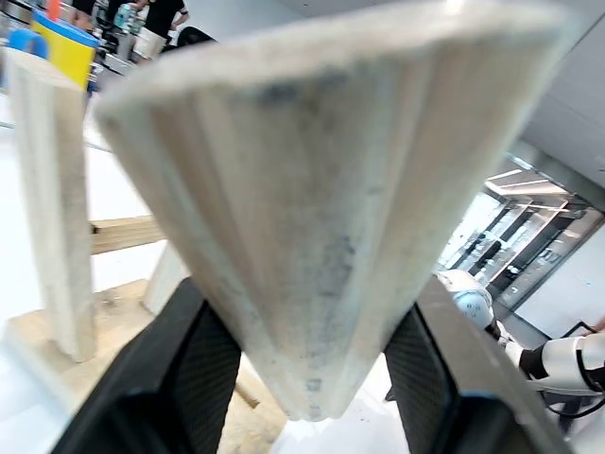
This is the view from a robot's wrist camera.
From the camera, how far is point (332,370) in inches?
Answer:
3.1 inches
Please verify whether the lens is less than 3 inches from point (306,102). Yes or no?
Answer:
Yes
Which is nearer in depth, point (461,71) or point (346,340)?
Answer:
Point (461,71)
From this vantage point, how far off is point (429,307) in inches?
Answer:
2.5 inches
